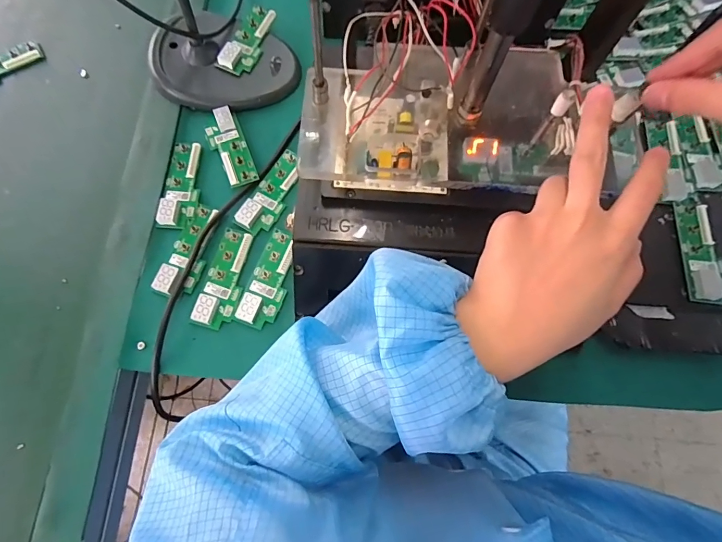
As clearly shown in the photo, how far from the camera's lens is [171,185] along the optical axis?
40.9 cm

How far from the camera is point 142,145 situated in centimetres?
42.7

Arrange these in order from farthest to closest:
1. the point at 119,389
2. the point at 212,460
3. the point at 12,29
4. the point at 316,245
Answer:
the point at 12,29 → the point at 119,389 → the point at 316,245 → the point at 212,460

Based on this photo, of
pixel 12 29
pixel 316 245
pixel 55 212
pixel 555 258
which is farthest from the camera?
pixel 12 29

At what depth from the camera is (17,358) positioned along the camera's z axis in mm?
346

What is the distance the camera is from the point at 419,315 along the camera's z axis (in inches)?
8.15

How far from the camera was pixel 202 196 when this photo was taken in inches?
16.16

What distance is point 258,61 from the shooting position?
0.457m

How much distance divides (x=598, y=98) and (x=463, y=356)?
17.6 centimetres

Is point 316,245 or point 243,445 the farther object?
point 316,245

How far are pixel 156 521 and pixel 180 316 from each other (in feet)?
0.602

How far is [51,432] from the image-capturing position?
1.105 ft

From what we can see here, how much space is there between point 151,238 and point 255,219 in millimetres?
105

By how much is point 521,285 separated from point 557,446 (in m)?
0.409

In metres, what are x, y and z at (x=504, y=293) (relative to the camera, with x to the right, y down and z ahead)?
(0.080, 0.013, 0.226)

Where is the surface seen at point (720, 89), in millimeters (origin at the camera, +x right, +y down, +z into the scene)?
(189, -95, 221)

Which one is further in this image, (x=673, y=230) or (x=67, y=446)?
(x=673, y=230)

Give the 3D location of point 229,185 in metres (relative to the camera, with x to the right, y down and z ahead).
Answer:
(-0.138, -0.089, 0.413)

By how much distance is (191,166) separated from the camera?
0.420 metres

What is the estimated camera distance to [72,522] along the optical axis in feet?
0.999

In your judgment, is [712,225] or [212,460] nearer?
[212,460]

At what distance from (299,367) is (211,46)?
0.393 m

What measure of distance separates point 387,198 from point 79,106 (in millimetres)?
382
